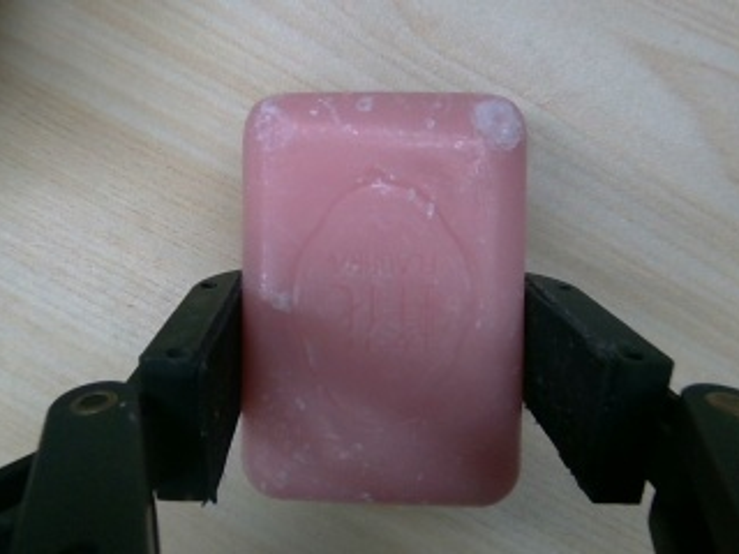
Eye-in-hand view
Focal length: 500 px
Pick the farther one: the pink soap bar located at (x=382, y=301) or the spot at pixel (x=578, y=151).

the spot at pixel (x=578, y=151)

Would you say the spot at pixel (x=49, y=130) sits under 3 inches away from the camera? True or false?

false

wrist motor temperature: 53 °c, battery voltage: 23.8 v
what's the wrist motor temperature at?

the wrist motor is at 53 °c.

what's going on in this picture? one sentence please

a pink bar of soap with an embossed oval sits between two black gripper fingers, above a pale wood-grain surface.

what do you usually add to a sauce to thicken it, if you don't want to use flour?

cornstarch mixed with cold water

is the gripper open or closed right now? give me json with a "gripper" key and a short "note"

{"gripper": "closed on an object", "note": "the fingers are up against both sides of the pink bar, so they aren't fully shut"}

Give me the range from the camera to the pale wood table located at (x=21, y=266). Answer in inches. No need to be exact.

The camera is 5 inches from the pale wood table located at (x=21, y=266).

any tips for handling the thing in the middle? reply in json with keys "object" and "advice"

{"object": "pink soap bar", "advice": "hold it by its sides with a gentle, even grip, and keep it dry so it doesn't slip"}

